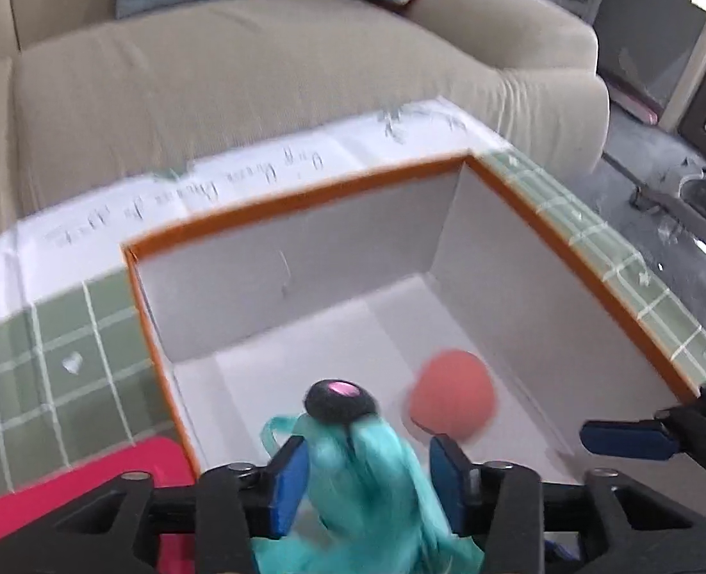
Does the surface at (x=262, y=102) sit beyond the 10 inches mark from the camera? Write 1 for yes and 0 for no.
1
Depth reading at the surface at (x=227, y=41)?
24.2 inches
What depth would a depth sensor at the camera report for the surface at (x=628, y=453)?
7.1 inches
What's the as-the-crow-flies distance from the surface at (x=227, y=41) to the surface at (x=115, y=18)?
11.8 inches
Give me the depth of the surface at (x=547, y=287).
10.3 inches
What's the as-the-crow-flies distance from the surface at (x=628, y=453) to the surface at (x=154, y=123)?
20.9 inches
